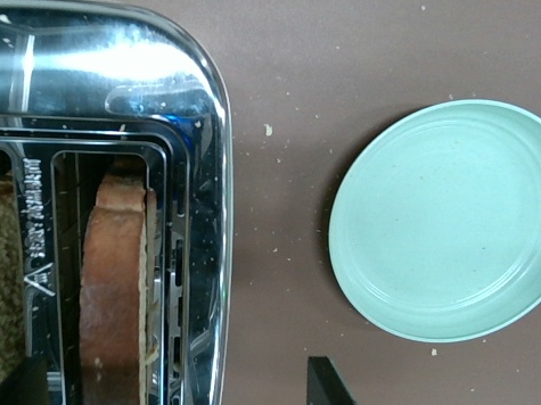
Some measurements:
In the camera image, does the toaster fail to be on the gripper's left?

No

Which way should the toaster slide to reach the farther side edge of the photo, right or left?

Right

